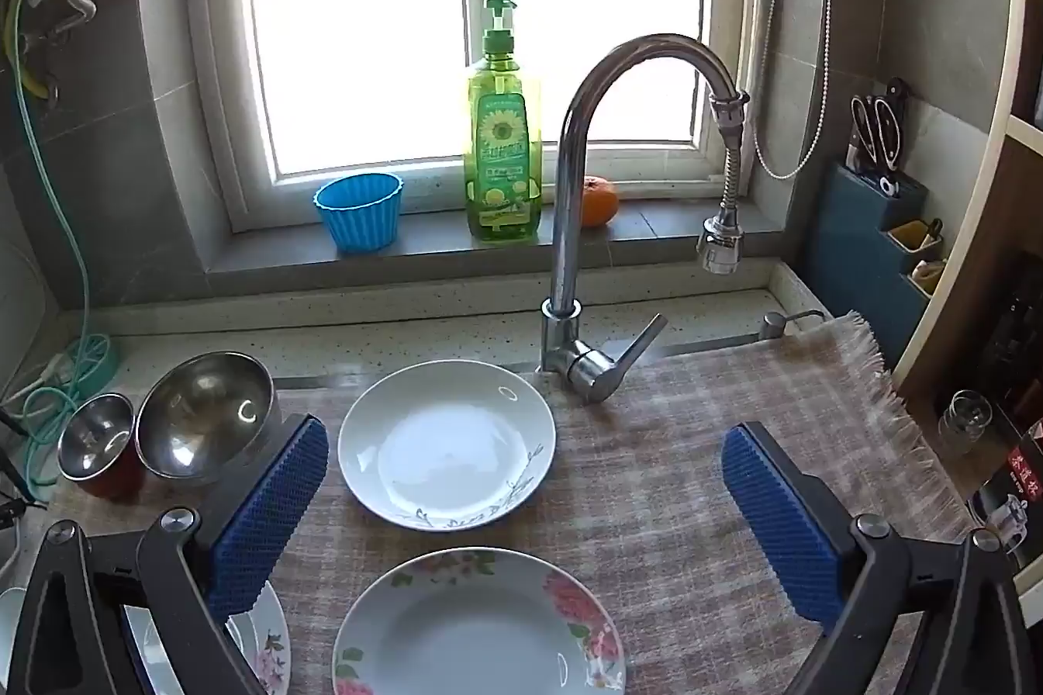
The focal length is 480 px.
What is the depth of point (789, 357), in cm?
47.7
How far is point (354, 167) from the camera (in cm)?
63.6
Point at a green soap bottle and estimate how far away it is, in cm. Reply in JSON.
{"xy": [504, 103], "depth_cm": 48.4}
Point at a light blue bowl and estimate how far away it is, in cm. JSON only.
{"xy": [371, 215], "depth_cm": 53.3}
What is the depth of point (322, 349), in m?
0.547
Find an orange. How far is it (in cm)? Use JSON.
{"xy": [599, 205], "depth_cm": 58.0}
